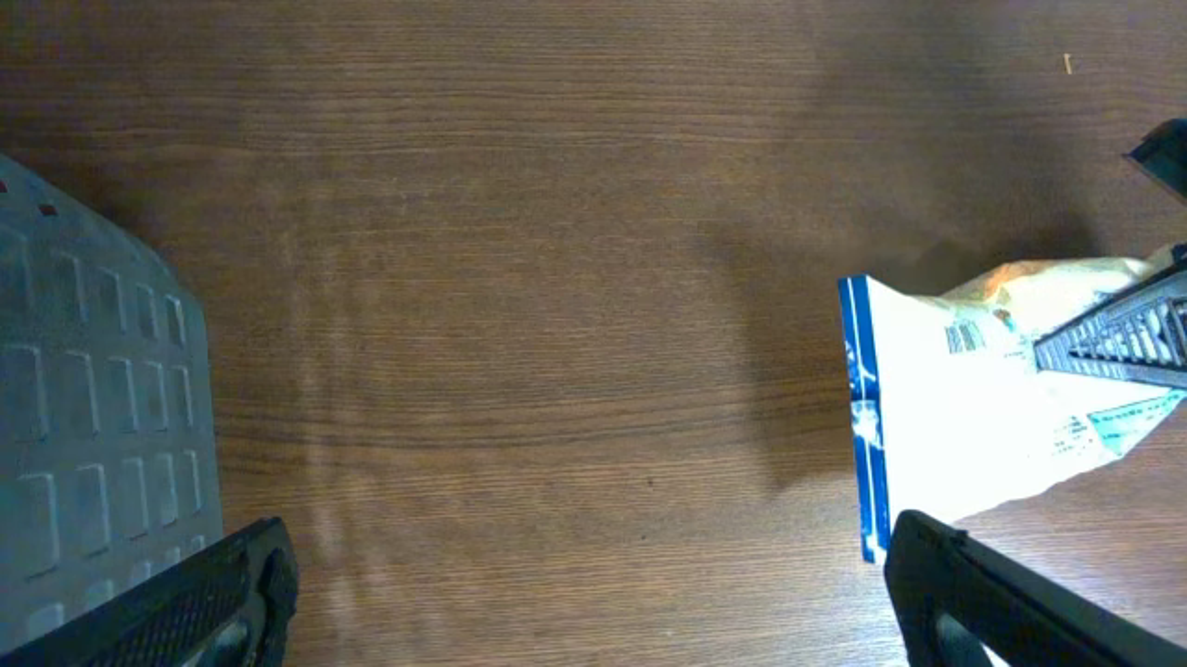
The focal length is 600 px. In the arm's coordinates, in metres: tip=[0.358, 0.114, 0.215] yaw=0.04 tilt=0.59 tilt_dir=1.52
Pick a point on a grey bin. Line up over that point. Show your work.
Grey bin: at (108, 471)
Going straight down, the gripper lands at: (565, 454)
Gap right in the image ≈ -0.165 m
Gap up in the image ≈ -0.001 m
Image right, in the arm's axes = (cos(yaw), sin(yaw)) = (cos(0.04), sin(0.04)) = (0.999, 0.040)
Image up, in the arm's axes = (-sin(yaw), cos(yaw)) = (-0.040, 0.999)
Move = gap right × image right + gap up × image up = -0.165 × (0.999, 0.040) + (-0.001) × (-0.040, 0.999) = (-0.165, -0.008) m
Target = tip + move = (0.358, 0.114) + (-0.165, -0.008) = (0.193, 0.106) m
Length of the move = √((-0.165)² + (-0.008)²) = 0.165 m
Lined up already (within 0.02 m)? 0.165 ≥ 0.02, so no
